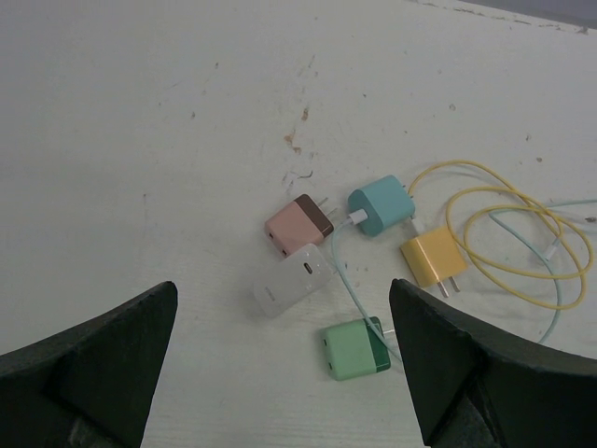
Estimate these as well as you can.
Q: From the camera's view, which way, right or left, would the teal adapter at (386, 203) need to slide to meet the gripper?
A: Left
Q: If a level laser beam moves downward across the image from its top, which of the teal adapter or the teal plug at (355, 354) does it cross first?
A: The teal adapter
